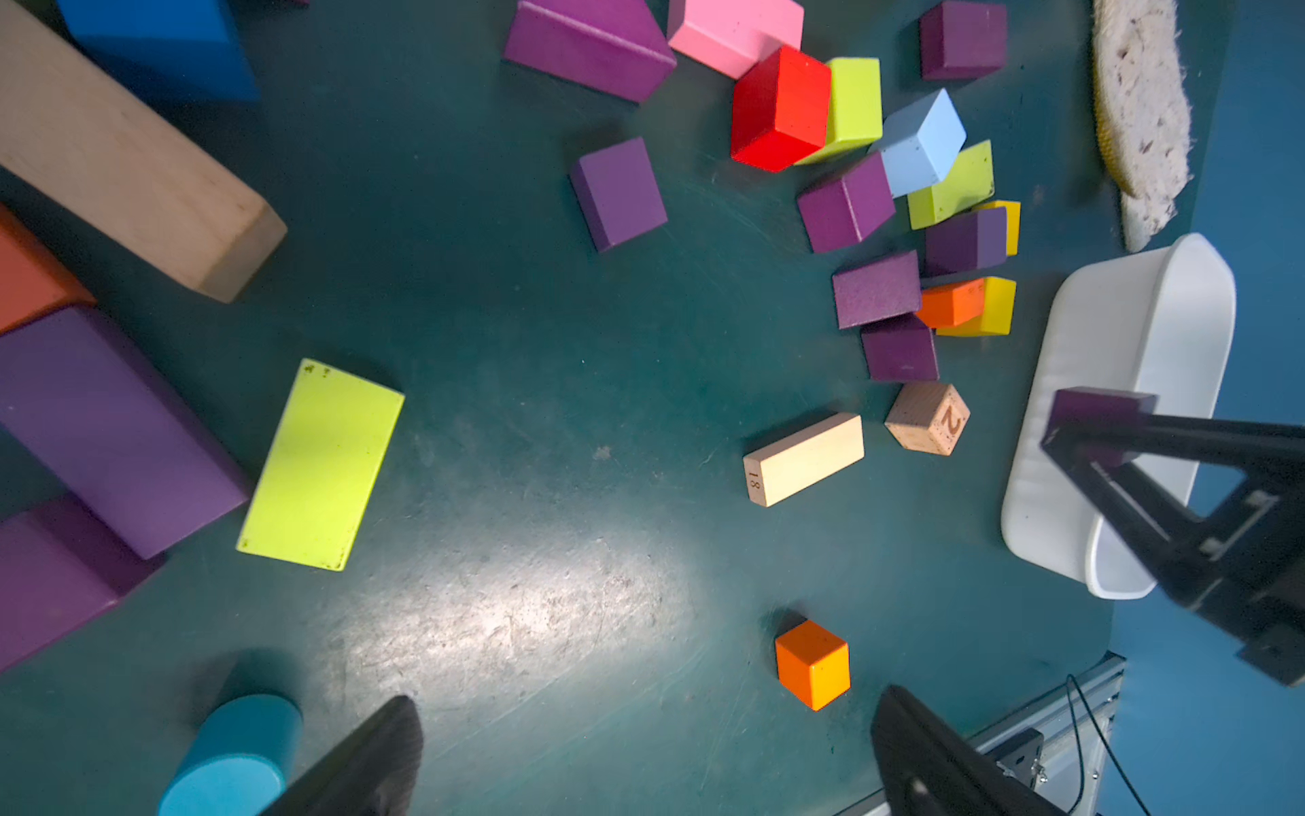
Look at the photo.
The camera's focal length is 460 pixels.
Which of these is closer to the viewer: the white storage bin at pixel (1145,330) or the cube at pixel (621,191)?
The nearer one is the cube.

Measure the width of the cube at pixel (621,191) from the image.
Just about 1.2 in.

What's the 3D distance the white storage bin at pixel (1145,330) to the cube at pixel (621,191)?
Looks like 14.0 in.

